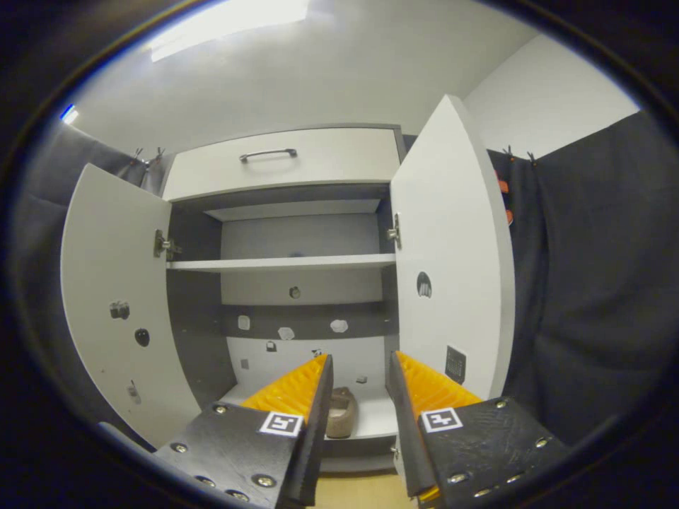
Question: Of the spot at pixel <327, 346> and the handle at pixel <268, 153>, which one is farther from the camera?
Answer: The spot at pixel <327, 346>.

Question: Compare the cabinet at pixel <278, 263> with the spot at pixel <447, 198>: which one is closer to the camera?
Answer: The spot at pixel <447, 198>.

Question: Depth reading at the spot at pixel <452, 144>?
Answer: About 6.5 inches.

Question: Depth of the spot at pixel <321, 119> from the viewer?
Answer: About 68.1 inches.

